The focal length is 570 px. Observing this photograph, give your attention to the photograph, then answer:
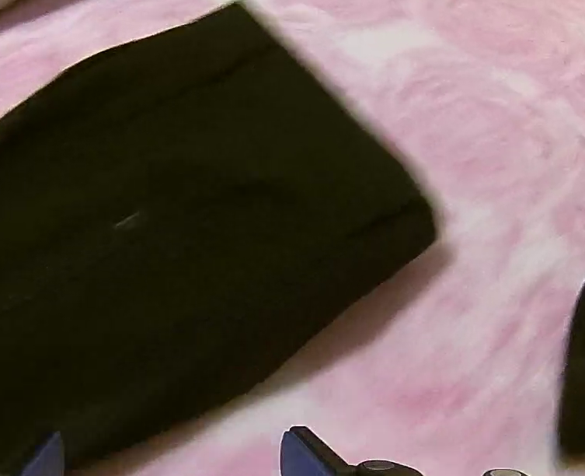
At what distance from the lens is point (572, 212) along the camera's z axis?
28.3cm

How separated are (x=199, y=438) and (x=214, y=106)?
0.605 feet

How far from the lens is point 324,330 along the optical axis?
261 mm

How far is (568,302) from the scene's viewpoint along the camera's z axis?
0.255 meters

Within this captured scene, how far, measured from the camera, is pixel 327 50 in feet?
1.211

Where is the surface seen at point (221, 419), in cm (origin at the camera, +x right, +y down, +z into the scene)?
(-2.9, 7.8, 24.2)

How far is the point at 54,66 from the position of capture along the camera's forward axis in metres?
0.417

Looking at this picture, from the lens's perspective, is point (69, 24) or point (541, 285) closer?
point (541, 285)

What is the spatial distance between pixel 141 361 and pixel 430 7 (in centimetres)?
31.1

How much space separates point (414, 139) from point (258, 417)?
17.3cm

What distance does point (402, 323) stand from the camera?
0.840 ft

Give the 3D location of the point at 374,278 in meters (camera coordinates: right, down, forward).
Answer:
(0.038, 0.018, 0.269)

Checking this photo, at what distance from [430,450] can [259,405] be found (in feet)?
0.250

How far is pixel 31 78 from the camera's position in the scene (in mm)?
415

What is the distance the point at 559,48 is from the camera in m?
0.358

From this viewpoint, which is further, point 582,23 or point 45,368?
point 582,23

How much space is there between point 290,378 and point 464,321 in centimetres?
8.3

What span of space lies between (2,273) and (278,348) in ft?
0.487

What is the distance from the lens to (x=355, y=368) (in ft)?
0.808

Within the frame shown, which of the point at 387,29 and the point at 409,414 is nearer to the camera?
the point at 409,414

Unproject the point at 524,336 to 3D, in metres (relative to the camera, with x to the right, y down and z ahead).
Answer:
(0.107, 0.041, 0.246)
